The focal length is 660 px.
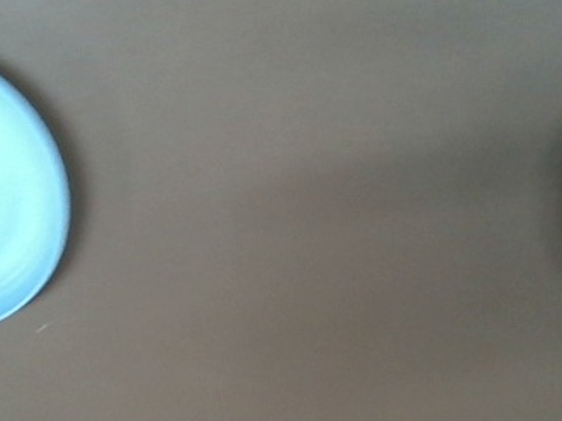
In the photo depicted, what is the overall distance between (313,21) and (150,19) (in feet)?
0.342

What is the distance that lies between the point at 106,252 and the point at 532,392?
1.182 ft

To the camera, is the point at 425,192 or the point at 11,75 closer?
the point at 11,75

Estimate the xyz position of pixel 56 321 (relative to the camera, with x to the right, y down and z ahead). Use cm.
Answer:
(-16.9, 8.3, 48.0)

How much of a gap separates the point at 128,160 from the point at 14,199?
0.269ft

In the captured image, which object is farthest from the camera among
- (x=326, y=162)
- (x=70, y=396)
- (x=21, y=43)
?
(x=70, y=396)

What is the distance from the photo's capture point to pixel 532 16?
45.3cm

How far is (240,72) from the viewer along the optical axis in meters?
0.444

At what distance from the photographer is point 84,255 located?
18.39 inches

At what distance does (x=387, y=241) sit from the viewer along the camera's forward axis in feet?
1.601

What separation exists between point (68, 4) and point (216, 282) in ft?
0.693

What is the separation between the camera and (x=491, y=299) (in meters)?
0.510

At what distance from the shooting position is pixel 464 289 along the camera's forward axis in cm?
50.5

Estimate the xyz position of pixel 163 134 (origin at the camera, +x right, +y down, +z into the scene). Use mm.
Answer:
(-80, -50, 450)

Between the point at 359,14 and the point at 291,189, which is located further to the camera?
the point at 291,189

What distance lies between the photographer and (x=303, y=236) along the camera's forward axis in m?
0.481

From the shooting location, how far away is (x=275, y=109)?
45.3cm

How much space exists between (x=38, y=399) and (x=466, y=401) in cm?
34.6

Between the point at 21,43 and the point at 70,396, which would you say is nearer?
the point at 21,43

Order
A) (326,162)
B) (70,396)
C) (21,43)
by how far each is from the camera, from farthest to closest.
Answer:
1. (70,396)
2. (326,162)
3. (21,43)

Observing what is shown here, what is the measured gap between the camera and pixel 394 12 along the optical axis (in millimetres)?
443

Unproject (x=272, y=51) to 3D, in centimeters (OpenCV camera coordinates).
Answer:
(-0.6, -10.2, 44.2)

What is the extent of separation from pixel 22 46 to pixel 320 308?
0.901 ft
